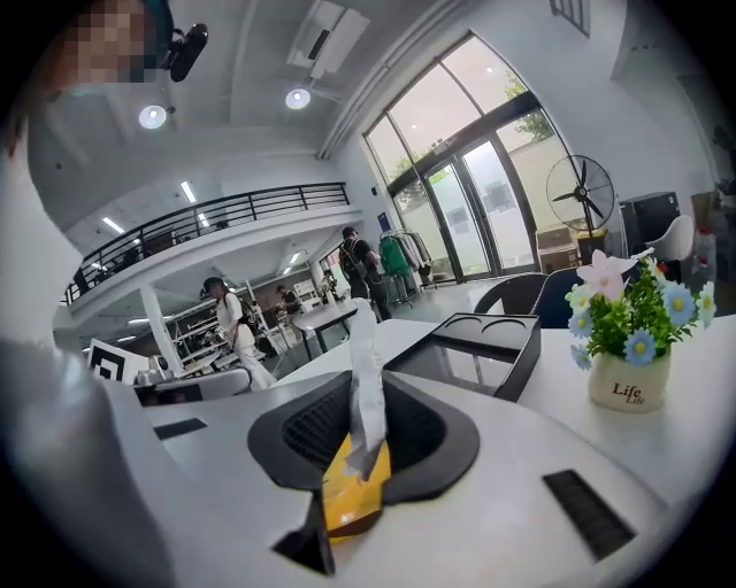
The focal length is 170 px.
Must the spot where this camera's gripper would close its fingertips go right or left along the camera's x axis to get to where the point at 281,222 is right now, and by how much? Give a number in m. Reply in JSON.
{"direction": "left", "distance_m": 1.899}

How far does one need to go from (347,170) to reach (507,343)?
17.571 ft

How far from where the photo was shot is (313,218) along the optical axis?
386.1 cm

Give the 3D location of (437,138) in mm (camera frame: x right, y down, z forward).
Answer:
(1278, -2826, 2540)

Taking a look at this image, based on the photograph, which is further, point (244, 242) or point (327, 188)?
point (327, 188)

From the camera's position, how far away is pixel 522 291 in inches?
31.18

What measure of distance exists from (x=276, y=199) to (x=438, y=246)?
391.4 centimetres

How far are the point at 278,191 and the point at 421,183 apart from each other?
3314 millimetres

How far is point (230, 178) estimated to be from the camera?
3.15 meters

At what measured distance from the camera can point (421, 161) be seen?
2921 millimetres

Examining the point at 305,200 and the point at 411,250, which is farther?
the point at 305,200

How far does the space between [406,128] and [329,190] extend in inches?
98.68

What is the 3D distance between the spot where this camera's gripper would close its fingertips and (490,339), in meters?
0.26

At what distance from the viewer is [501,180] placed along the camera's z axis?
6.936ft

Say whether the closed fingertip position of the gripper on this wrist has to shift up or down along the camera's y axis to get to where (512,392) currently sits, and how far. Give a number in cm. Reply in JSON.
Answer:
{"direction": "down", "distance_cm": 8.9}

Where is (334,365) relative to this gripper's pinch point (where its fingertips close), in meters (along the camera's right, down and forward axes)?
(-0.112, 0.208, 0.449)

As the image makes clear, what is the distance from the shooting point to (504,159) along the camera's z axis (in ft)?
6.30

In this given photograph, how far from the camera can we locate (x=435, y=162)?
2744mm

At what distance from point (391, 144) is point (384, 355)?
4.54 metres

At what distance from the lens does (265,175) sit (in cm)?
356.3

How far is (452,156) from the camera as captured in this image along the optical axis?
2.49 meters

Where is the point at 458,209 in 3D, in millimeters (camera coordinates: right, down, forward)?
(1658, -1481, 2886)

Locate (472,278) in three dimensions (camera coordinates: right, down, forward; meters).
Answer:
(2.042, -0.206, 3.174)

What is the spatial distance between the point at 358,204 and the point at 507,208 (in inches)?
139.20
